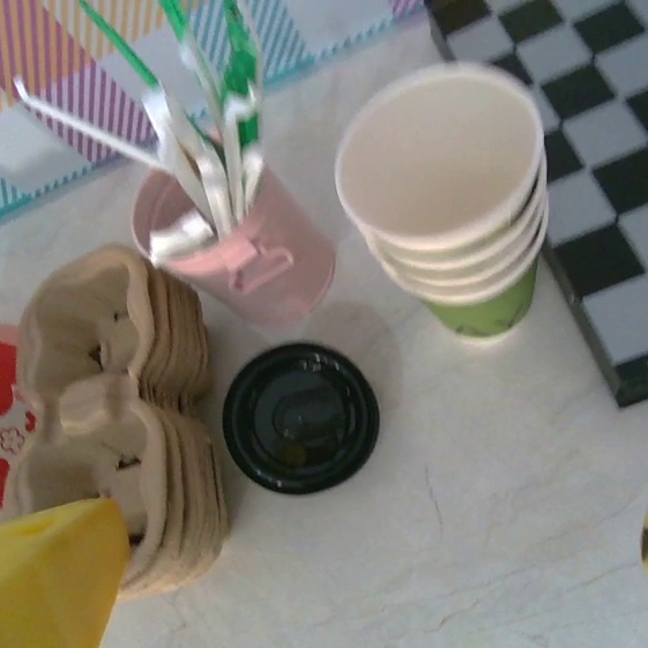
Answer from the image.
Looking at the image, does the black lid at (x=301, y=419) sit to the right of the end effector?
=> no
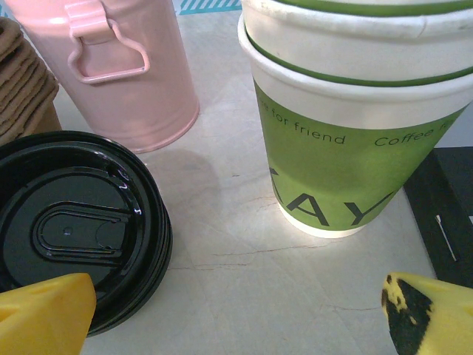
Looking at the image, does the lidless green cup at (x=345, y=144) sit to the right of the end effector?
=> yes
